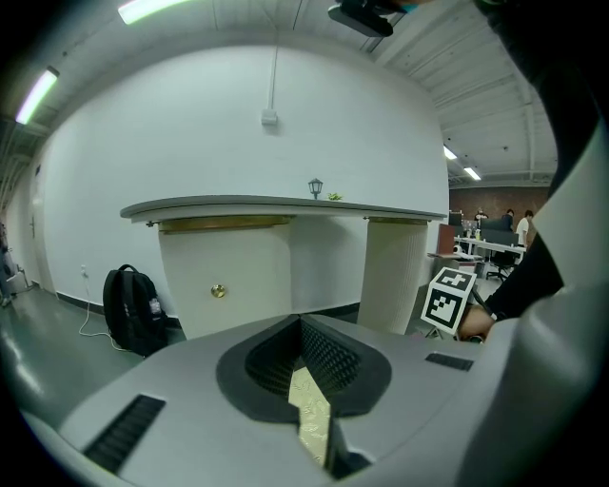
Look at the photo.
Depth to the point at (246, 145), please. 0.674m
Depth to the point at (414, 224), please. 0.469m
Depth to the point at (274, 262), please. 0.329m
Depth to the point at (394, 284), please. 0.547m
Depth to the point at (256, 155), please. 0.697m
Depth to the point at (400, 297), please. 0.540m
